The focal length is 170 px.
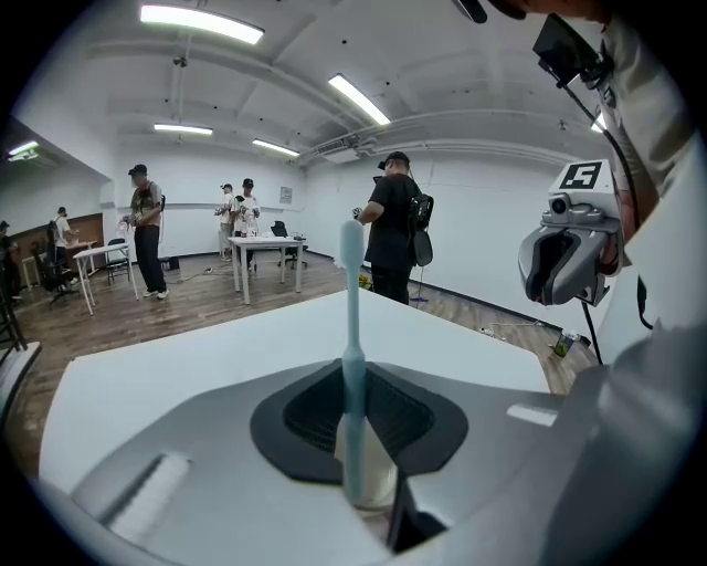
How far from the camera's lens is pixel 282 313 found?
0.398m

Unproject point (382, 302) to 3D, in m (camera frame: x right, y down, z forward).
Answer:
(0.095, 0.071, 0.528)

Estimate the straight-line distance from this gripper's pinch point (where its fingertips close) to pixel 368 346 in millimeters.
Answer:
226

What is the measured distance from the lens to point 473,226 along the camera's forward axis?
8.808 ft

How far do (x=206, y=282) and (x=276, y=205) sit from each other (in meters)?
3.766

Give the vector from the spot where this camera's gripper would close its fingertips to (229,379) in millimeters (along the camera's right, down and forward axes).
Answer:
(-191, 94, 80)

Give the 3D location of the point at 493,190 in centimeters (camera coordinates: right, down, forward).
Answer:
(258.9, -166.2, 231.9)

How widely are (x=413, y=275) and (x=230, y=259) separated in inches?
180.46

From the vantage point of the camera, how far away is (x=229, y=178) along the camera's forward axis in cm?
366.2

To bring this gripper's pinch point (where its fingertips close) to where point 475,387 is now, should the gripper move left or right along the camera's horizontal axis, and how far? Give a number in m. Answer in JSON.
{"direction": "right", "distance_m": 0.196}

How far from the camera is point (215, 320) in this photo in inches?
56.19

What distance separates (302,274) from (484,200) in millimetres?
3836

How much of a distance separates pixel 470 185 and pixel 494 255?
1430mm

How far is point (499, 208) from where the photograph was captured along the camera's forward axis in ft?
7.599

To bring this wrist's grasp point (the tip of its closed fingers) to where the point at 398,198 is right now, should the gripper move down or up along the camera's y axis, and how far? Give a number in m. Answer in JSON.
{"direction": "up", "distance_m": 0.672}

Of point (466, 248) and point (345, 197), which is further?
point (345, 197)

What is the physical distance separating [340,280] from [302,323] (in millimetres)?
2885

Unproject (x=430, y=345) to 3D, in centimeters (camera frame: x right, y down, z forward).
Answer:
(17.0, 14.4, 33.5)

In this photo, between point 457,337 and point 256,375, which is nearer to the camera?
point 256,375

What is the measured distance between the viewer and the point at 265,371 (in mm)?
222

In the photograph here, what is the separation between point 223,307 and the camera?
65.50 inches

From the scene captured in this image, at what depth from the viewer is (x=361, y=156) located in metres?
3.662

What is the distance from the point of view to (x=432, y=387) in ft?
0.745

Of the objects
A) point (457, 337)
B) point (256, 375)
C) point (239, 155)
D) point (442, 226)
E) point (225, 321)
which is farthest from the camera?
point (239, 155)

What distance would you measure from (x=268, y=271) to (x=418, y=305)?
2.892m

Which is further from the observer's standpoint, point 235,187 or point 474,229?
point 235,187

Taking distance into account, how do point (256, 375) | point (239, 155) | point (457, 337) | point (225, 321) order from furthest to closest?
point (239, 155) → point (225, 321) → point (457, 337) → point (256, 375)
